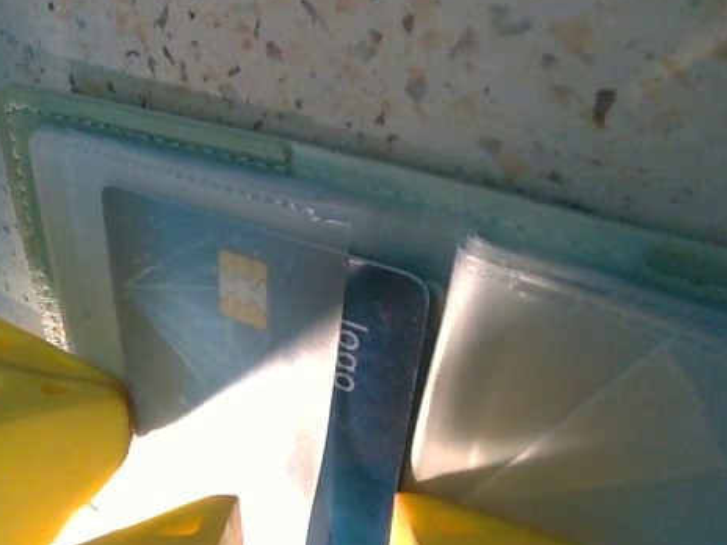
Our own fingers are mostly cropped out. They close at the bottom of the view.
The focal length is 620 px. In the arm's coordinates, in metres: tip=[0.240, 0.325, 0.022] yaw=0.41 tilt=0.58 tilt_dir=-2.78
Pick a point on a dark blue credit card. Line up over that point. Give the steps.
Dark blue credit card: pixel (372, 386)
Spot straight below the gripper: (339, 497)
Offset right in the image ~ 0.006 m
Offset up in the image ~ 0.024 m
Image right, in the arm's axes = (cos(yaw), sin(yaw)) = (cos(0.41), sin(0.41)) = (0.917, 0.399)
Image up, in the arm's axes = (-sin(yaw), cos(yaw)) = (-0.399, 0.917)
Move = offset right * image right + offset up * image up = 0.006 * (0.917, 0.399) + 0.024 * (-0.399, 0.917) = (-0.004, 0.024) m
New position = tip + move = (0.240, 0.325) + (-0.004, 0.024) = (0.236, 0.349) m
Length of the move = sqrt((-0.004)**2 + 0.024**2) = 0.024 m
Lined up to begin with (within 0.02 m)? 0.024 >= 0.02, so no
